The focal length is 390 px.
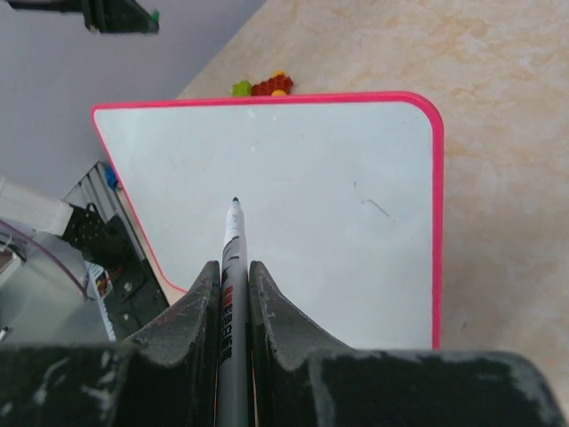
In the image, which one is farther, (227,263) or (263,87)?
(263,87)

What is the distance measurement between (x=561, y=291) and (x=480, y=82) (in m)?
0.284

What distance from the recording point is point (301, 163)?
31.5 cm

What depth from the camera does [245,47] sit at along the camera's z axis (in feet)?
2.673

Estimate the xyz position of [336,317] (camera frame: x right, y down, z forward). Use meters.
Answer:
(0.052, 0.106, 0.399)

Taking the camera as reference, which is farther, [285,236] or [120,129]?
[120,129]

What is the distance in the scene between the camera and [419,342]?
1.147ft

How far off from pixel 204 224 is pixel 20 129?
23.23 inches

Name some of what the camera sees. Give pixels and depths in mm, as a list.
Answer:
- grey marker (233, 231): 158 mm

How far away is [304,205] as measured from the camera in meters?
0.338

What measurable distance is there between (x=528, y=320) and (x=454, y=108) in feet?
0.920

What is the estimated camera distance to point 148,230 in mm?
543

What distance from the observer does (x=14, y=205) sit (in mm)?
533

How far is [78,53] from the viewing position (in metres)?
0.743

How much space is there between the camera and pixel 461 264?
45.0 cm

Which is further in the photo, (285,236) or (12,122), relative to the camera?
(12,122)

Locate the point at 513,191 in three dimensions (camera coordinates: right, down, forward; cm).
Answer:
(25.7, -2.5, 45.8)

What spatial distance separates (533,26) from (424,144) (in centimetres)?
41.8
